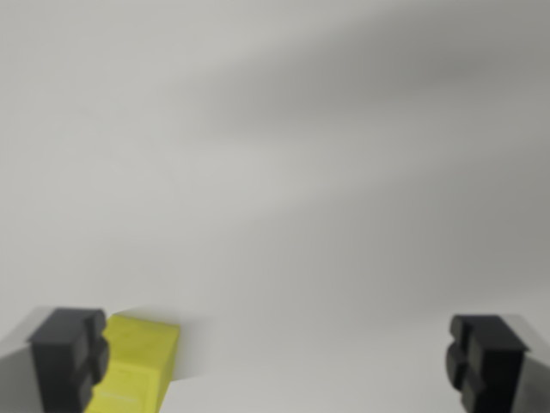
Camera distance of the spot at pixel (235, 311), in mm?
It's about 342 millimetres away.
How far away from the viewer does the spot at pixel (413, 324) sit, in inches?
Looks like 13.5 inches.
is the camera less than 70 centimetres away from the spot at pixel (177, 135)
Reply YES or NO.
YES.
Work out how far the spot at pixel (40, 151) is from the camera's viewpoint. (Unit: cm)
Around 31.0 centimetres.
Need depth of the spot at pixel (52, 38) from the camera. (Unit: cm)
It's 28.9 centimetres away.
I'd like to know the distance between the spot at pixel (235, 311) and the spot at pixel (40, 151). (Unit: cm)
My estimate is 18.3 centimetres.
